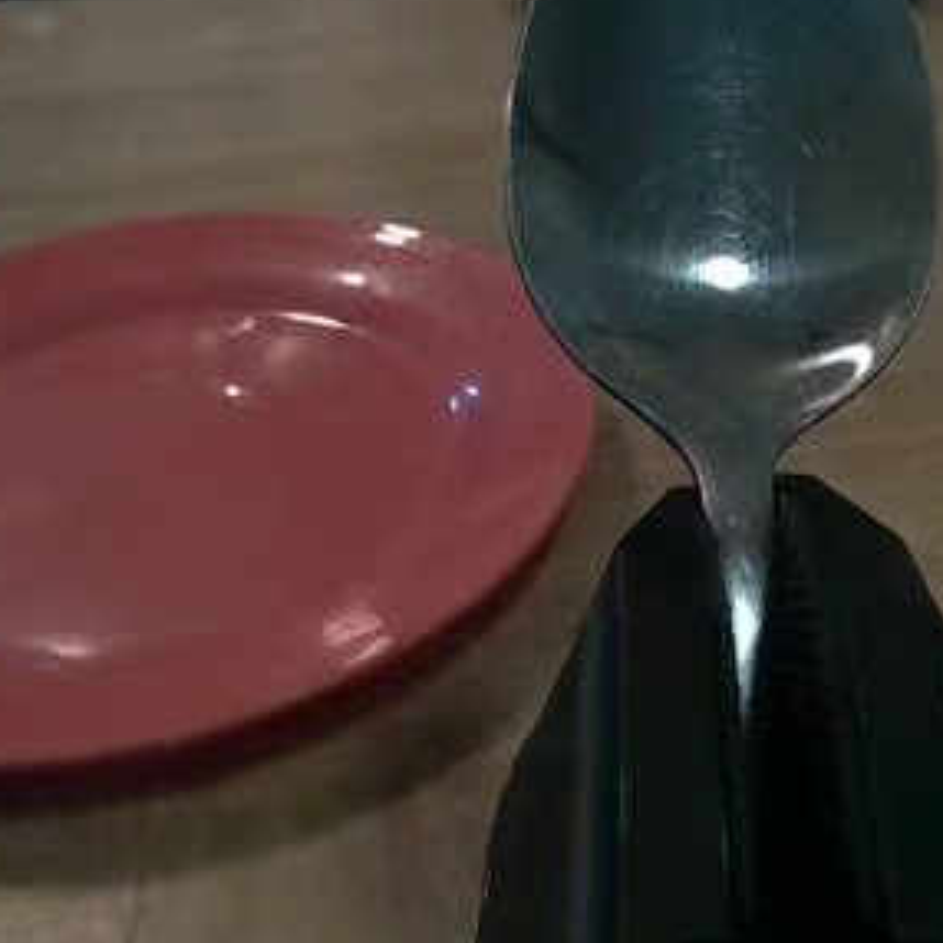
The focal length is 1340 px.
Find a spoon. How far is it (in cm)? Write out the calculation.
Location: (720, 107)
Opposite edges: (509, 232), (934, 232)
Span in pixels = 934 − 509 = 425 px
Real span ≈ 4.0 cm
Distance from the camera = focal length × real span ÷ span in pixels = 1340 × 4.0 ÷ 425 = 12.6 cm
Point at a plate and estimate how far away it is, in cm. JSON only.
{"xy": [93, 483], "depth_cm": 31.4}
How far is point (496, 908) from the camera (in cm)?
7.1
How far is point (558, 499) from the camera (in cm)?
28.1
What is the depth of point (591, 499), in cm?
30.2
